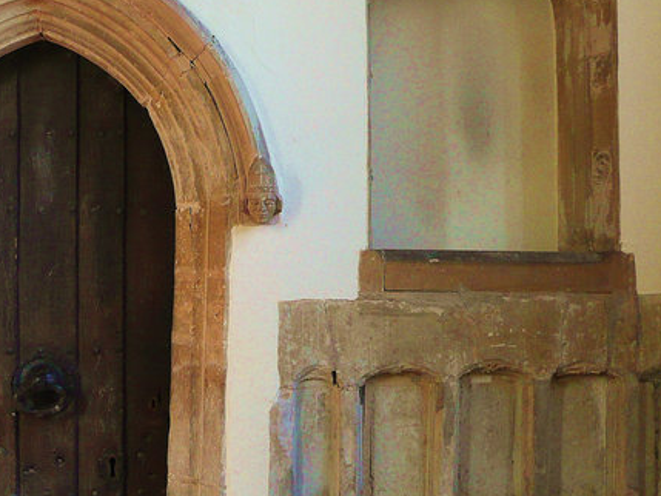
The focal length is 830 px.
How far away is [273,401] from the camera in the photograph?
2451mm

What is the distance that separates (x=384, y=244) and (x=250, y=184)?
600mm

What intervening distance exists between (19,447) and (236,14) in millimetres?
1526

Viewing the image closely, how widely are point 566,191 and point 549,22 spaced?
0.60 m

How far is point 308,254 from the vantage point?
2.50 m

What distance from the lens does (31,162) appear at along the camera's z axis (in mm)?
2675

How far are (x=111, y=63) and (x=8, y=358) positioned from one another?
1.00m

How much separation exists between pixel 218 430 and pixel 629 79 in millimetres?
1684

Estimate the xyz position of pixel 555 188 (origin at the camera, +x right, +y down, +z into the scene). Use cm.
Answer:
(76, -20, 295)

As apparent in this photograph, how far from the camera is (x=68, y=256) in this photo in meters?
2.67

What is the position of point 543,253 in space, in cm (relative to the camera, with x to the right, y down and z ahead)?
(65, 2, 266)

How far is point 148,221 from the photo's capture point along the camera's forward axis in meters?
2.73

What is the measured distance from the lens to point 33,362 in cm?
260

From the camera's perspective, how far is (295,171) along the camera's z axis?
2517mm

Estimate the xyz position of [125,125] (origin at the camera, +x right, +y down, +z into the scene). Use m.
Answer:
(-0.68, -0.41, 2.75)

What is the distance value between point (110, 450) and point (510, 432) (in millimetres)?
1286

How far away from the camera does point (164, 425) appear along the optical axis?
2679 mm

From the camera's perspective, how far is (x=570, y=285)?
268 cm
